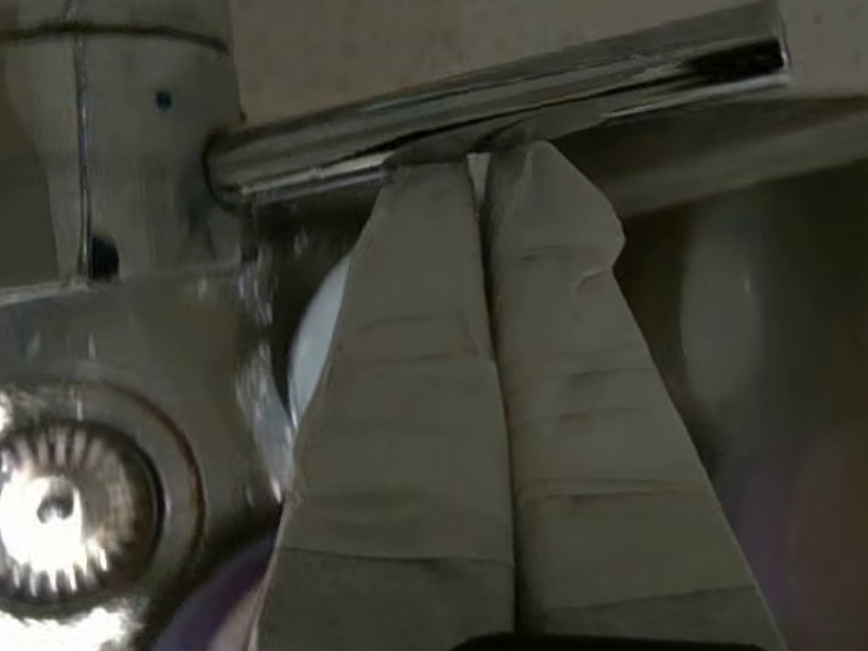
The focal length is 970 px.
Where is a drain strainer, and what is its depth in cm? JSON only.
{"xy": [56, 500], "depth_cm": 39.0}
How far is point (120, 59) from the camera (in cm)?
12.2
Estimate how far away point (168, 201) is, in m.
0.128
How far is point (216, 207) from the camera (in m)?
0.134
